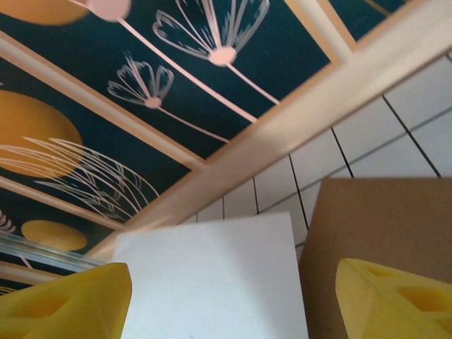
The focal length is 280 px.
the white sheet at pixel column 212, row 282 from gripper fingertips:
0.31 m
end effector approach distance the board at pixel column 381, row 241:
0.23 m
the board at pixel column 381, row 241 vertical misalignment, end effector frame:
Down 0.18 m
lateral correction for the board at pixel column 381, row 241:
Right
